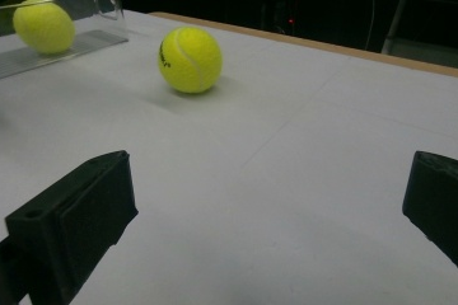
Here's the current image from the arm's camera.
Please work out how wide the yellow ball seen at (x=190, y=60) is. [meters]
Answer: 0.060 m
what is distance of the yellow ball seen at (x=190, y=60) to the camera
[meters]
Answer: 0.258 m
